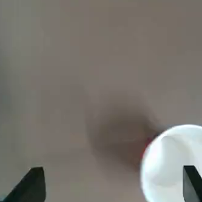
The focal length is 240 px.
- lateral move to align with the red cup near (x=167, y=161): right: 5.1 cm
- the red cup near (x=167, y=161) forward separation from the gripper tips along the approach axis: 9.6 cm
